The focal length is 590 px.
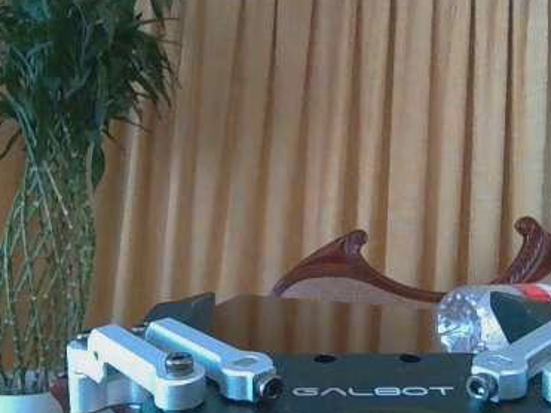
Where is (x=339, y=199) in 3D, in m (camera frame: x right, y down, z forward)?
(0.273, -0.031, 2.468)

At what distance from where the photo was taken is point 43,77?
6.132ft

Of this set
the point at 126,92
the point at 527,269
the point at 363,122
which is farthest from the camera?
the point at 363,122

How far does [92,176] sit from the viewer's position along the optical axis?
213.7 cm

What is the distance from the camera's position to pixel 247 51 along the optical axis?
2.57 metres

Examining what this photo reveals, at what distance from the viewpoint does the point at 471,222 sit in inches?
93.09

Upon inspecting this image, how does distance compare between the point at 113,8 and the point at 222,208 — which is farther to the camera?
the point at 222,208

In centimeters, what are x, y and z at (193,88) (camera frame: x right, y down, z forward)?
(-35.9, -52.7, 260.6)

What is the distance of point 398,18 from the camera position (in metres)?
2.46

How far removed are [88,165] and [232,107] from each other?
712mm

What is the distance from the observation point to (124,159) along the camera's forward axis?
263.8cm

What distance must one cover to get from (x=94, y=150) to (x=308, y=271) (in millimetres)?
860

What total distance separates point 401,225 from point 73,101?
134.3 cm

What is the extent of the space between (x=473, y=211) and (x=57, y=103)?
1615mm

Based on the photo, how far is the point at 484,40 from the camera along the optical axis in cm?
236.6

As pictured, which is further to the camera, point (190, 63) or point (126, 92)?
point (190, 63)

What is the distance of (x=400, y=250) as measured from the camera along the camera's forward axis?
2419mm

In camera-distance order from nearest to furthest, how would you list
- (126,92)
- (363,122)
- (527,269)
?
1. (527,269)
2. (126,92)
3. (363,122)

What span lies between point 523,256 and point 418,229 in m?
0.60

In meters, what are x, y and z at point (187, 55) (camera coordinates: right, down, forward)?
(-0.388, -0.676, 2.614)

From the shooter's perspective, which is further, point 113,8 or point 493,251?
point 493,251

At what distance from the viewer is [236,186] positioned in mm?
2569

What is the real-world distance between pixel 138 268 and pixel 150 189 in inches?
13.59
